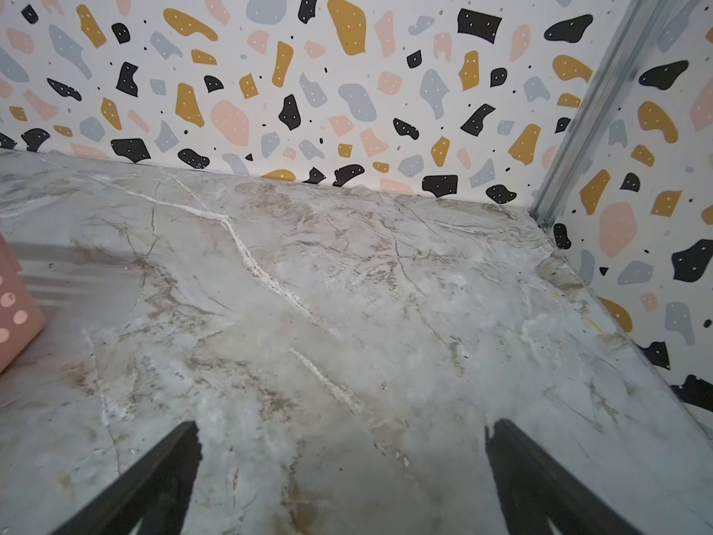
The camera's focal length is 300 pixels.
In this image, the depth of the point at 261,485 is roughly 16.4 cm.
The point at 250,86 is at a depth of 41.1 cm.
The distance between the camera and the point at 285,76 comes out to 40.3 cm.
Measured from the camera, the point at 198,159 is 47.2 cm away.
